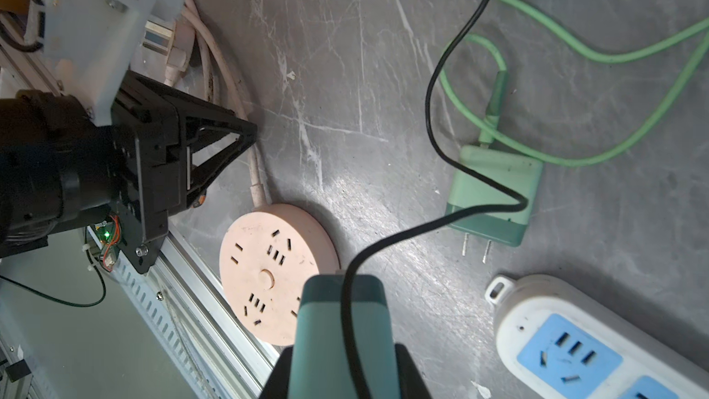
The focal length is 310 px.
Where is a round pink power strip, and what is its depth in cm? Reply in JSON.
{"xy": [277, 247], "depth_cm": 22.9}
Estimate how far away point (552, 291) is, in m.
0.160
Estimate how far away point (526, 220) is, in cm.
15.9
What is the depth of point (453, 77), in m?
0.189
